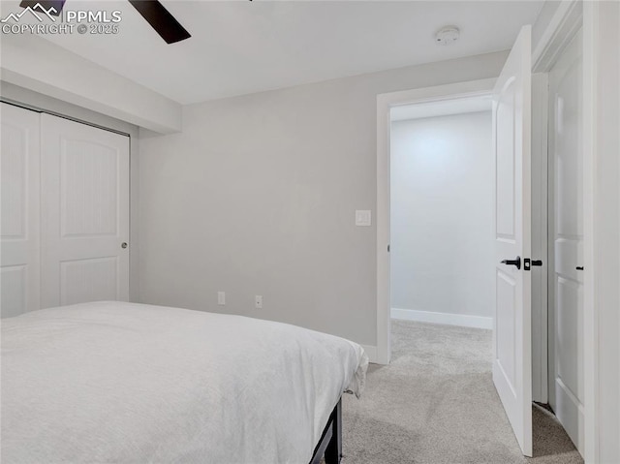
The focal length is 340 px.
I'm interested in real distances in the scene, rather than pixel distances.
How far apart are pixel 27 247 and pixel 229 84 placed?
6.85 feet

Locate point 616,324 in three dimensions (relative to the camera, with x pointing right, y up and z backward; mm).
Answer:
(1072, -325, -1173)

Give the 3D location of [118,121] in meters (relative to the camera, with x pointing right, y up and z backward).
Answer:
(-1.92, 1.11, -3.36)

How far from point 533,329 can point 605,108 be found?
138cm

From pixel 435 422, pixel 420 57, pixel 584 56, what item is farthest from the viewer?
pixel 420 57

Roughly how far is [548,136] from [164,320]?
228cm

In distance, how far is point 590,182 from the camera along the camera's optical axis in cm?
126

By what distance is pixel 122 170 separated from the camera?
135 inches

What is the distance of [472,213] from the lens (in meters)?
3.81

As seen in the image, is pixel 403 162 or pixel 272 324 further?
pixel 403 162

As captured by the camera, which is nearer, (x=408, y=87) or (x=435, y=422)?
(x=435, y=422)

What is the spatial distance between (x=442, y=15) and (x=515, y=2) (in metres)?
0.38

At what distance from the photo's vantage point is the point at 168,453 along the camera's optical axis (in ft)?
2.16

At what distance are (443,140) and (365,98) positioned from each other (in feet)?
5.23

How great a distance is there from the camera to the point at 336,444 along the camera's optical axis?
142 cm

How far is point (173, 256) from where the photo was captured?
3.46m

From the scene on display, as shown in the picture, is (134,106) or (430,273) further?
(430,273)

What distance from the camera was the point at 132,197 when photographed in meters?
3.54

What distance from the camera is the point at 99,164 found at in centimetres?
318

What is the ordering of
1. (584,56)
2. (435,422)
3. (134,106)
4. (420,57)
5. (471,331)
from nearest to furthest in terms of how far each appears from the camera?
1. (584,56)
2. (435,422)
3. (420,57)
4. (134,106)
5. (471,331)

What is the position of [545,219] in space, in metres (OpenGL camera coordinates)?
(1.40, 0.07, -2.00)

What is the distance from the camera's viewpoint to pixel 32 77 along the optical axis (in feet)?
7.29

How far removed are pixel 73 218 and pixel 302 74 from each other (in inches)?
92.6
